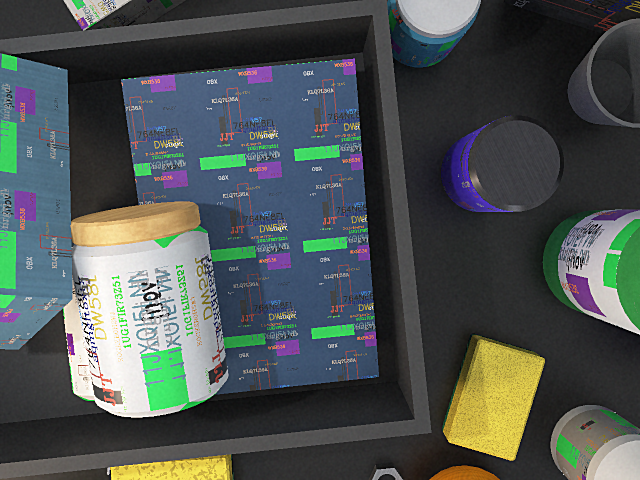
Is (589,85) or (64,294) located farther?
(589,85)

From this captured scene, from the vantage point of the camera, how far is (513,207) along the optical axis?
0.504 metres

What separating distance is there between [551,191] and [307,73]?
187mm

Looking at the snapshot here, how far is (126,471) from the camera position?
1.990ft

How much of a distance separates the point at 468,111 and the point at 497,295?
0.518 ft

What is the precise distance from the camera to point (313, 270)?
0.541 m

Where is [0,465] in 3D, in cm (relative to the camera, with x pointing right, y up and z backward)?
(-22.2, -15.7, -51.1)

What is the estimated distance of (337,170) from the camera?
0.528 meters

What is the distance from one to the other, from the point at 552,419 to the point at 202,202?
35.2cm

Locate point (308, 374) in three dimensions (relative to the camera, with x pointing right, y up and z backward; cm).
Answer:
(-0.9, -10.2, -55.7)

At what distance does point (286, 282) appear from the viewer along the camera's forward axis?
54.2cm

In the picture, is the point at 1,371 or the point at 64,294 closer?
the point at 64,294

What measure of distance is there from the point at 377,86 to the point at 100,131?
0.809 ft

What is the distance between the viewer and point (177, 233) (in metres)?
0.457

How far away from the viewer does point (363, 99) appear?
0.618 m

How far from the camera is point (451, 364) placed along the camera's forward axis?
2.065ft
